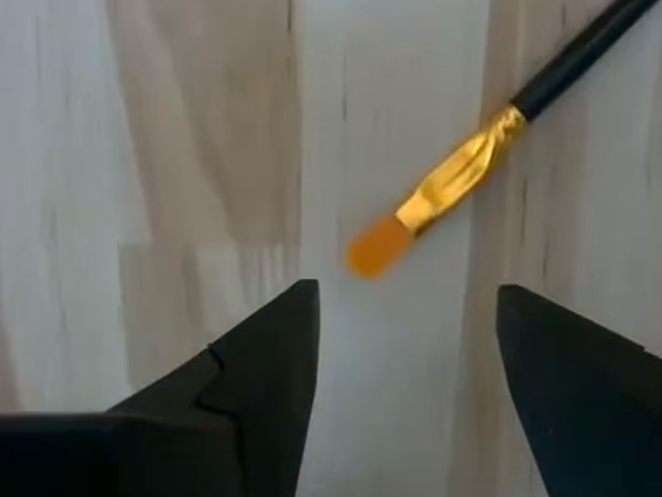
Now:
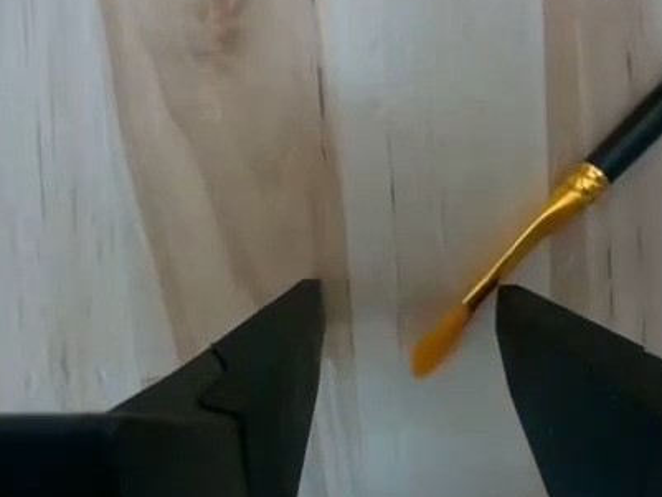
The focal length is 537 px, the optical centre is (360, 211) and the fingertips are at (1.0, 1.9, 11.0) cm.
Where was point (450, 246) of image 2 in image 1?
[389, 159]
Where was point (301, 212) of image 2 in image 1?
[264, 117]
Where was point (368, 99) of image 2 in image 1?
[330, 22]
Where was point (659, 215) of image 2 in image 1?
[569, 153]
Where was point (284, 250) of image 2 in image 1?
[248, 149]
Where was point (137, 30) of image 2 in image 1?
out of view
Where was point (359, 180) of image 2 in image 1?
[316, 96]
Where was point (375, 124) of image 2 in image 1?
[334, 44]
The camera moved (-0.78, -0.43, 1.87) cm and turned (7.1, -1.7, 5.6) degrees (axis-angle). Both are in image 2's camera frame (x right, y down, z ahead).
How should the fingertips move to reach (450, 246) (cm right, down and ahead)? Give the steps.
Match in image 1: (389, 159)
Lens distortion: small
With the camera's turn undone = (389, 159) rotated by (-7.1, 1.7, -5.6) degrees = (403, 222)
Disparity in x = 403 - 450 = -47 px
Pixels from centre = 403 - 360 = 43 px
Depth = (focal length × move right - pixels from centre × move ahead) / disparity = (537 × (-0.78) - 43 × 1.87) / (-47) = (-418.86 - 80.41) / (-47) = -499.27 / (-47) = 10.6 cm
Right of the camera = (x - centre x) × depth / focal length = (450 - 360) × 10.6 / 537 = 1.8 cm
Down from the camera = (y - centre y) × depth / focal length = (246 - 211) × 10.6 / 537 = 0.7 cm
Offset = (right, down, depth) - fingertips = (1.8, 0.7, 10.6) - (1.0, 1.9, 11.0) = (0.8, -1.2, -0.4) cm
Between the fingers? maybe
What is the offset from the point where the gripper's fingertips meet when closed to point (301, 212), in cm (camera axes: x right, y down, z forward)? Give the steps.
Match in image 1: (264, 117)
Lens distortion: small
With the camera's turn undone = (264, 117) rotated by (-7.1, 1.7, -5.6) degrees = (276, 193)
Disparity in x = 276 - 301 = -25 px
Pixels from centre = 276 - 360 = -84 px
Depth = (focal length × move right - pixels from centre × move ahead) / disparity = (537 × (-0.78) - (-84) × 1.87) / (-25) = (-418.86 - (-157.08)) / (-25) = -261.78 / (-25) = 10.5 cm
Right of the camera = (x - centre x) × depth / focal length = (301 - 360) × 10.5 / 537 = -1.2 cm
Down from the camera = (y - centre y) × depth / focal length = (212 - 211) × 10.5 / 537 = 0.0 cm
Offset = (right, down, depth) - fingertips = (-1.2, 0.0, 10.5) - (1.0, 1.9, 11.0) = (-2.2, -1.9, -0.5) cm
Between the fingers? no
